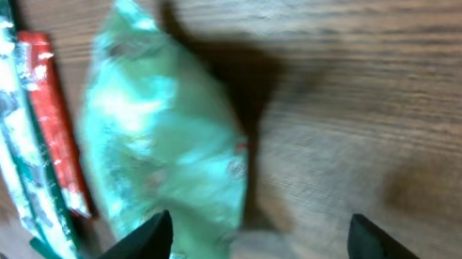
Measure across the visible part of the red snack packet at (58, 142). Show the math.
Actual size ≈ 14.6 cm
Edges: (30, 32), (77, 214)
Size in pixels = √((77 - 30)² + (214 - 32)²) = 188 px
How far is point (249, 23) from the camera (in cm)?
10.7
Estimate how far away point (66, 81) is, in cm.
20.3
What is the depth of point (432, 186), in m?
0.090
